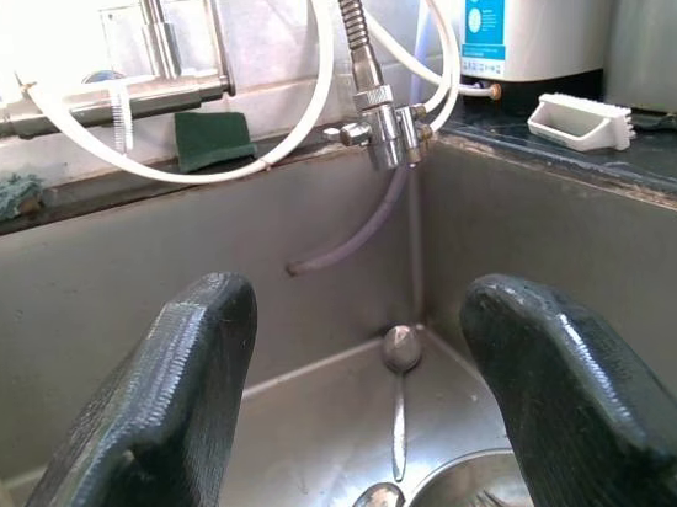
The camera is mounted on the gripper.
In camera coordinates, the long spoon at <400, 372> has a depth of 48.8 cm.
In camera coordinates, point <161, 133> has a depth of 41.5 cm.
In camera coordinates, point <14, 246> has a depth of 34.4 cm.
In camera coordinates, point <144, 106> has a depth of 36.5 cm.
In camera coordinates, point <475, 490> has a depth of 35.1 cm.
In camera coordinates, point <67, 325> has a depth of 38.0 cm.
